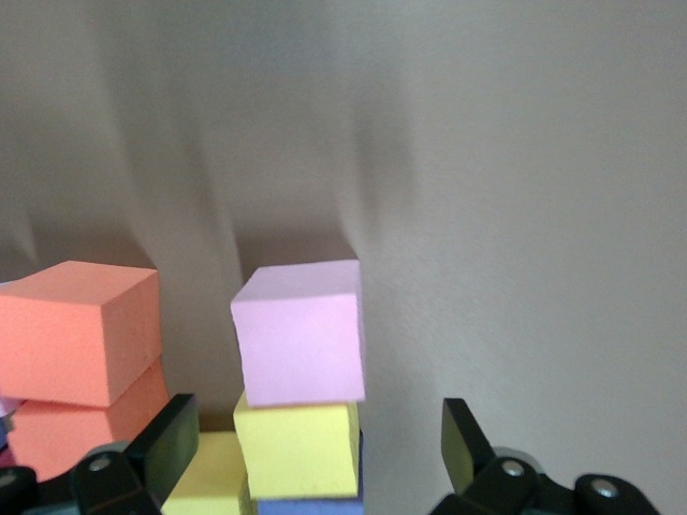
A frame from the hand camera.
Checking: how far is the pink block seen at <296, 313> from my camera right now? (in meters) Just the number.
=> 0.191
Checking: how far is the orange block seen at <79, 322> from my camera right now? (in meters) Just the number.
=> 0.207
Say the move that gets the fingers lined up with the orange block seen at <79, 322>. (in meters)
=> 0.124 to the left; 0.028 up
By how much, and which way, is the pink block seen at <296, 313> off to the side of the gripper? (in meters)
=> 0.013 to the left
